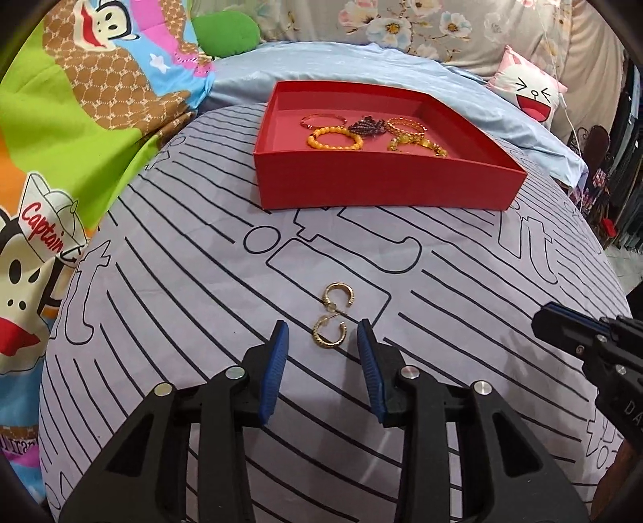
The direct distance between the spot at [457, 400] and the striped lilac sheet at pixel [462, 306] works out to 9.1 cm.
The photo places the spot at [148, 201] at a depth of 18.9 cm.
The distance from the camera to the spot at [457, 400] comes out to 6.4 cm.
